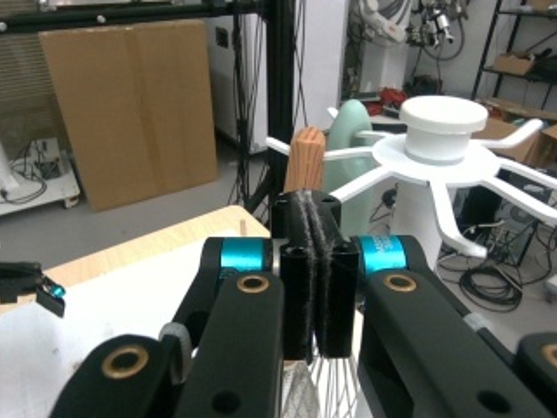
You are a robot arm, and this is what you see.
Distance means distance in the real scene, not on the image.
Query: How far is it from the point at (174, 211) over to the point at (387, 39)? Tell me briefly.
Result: Around 1.81 metres, point to point.
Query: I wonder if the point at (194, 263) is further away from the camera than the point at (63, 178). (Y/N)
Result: N
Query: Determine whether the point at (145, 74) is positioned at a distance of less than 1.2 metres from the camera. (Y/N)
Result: N
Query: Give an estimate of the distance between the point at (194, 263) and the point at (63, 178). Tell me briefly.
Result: 1.80 metres or so.
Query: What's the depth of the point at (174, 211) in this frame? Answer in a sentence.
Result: The depth is 1.99 metres.
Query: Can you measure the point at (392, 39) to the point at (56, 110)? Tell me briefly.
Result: Best guess: 2.22 metres.
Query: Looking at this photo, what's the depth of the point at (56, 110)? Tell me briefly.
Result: Somewhere near 2.33 metres.
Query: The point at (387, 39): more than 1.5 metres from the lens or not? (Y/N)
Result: Y
